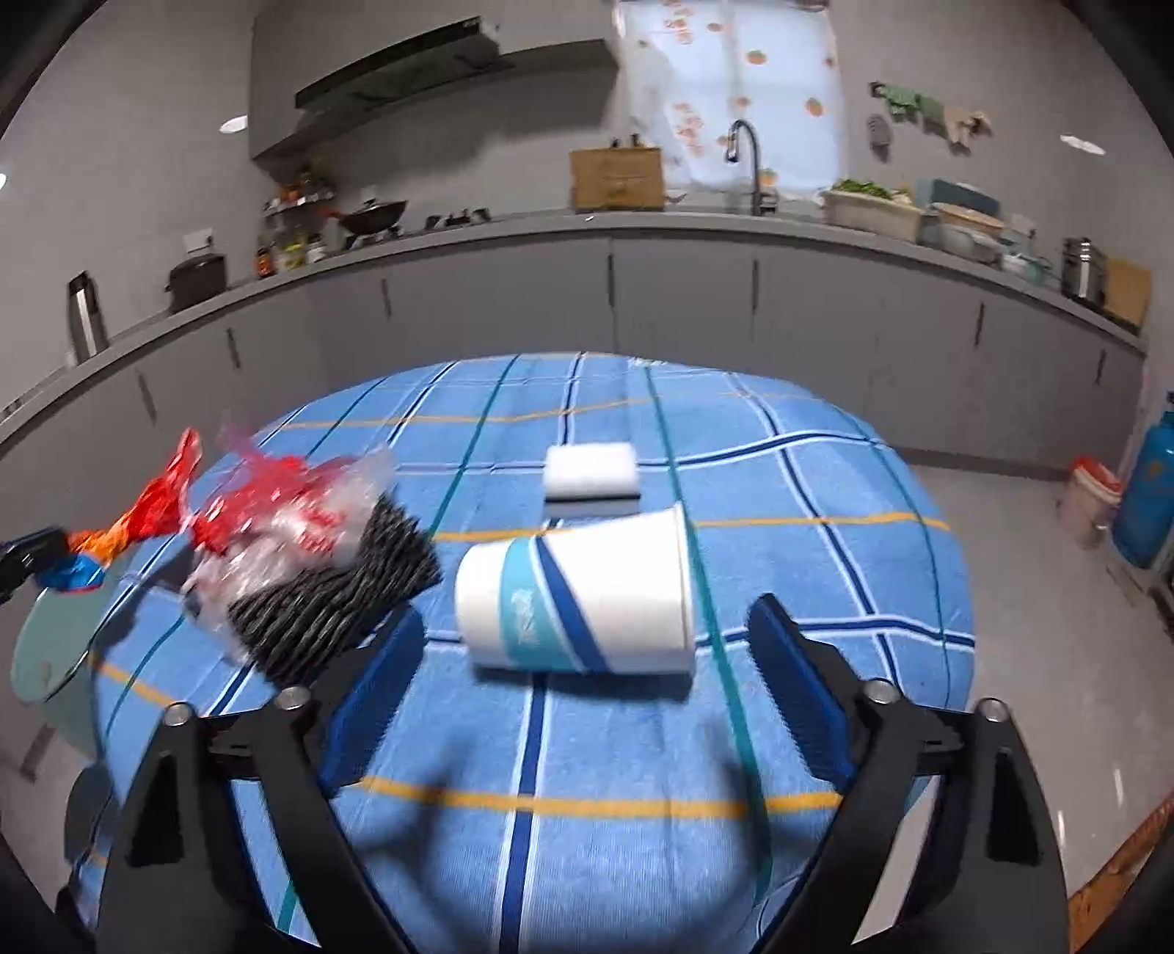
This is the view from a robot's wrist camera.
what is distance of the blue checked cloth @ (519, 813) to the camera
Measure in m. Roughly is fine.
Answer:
around 0.12 m
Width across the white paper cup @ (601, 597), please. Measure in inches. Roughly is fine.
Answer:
around 2 in
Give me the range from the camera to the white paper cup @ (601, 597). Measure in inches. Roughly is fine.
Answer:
around 6 in
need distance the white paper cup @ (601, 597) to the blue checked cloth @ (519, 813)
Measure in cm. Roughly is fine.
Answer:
around 8 cm
